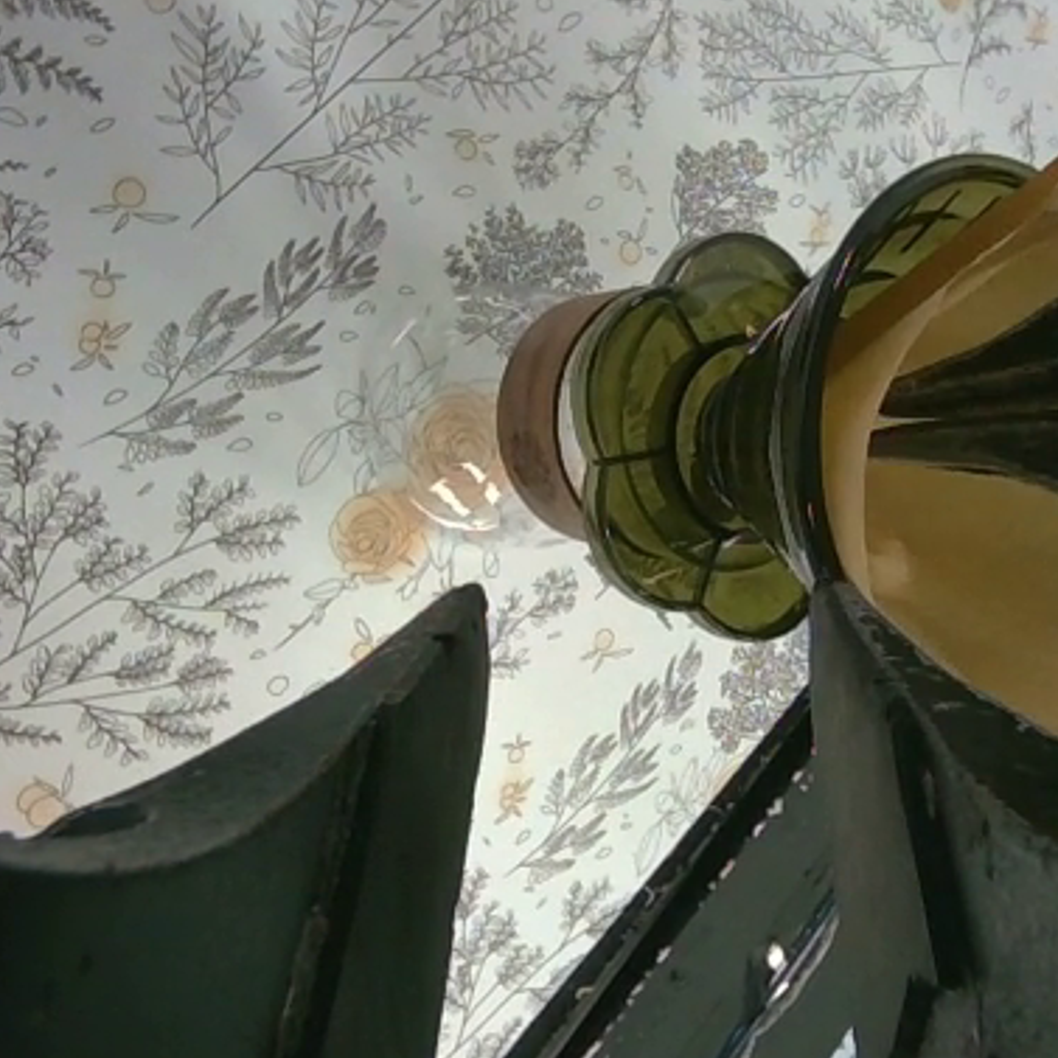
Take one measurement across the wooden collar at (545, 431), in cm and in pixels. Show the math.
Real size ≈ 5.5 cm
Opposite edges: (533, 513), (564, 302)
Size in the image = √((564 − 533)² + (513 − 302)²) = 213 px
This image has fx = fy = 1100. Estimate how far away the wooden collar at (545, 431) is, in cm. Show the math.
Distance = focal length × real size ÷ size in the image = 1100 × 5.5 ÷ 213 = 28.4 cm
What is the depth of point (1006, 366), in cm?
18.0
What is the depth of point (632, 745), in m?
0.418
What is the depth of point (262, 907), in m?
0.063
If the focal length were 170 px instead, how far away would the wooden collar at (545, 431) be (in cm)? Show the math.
Distance = focal length × real size ÷ size in the image = 170 × 5.5 ÷ 213 = 4.4 cm
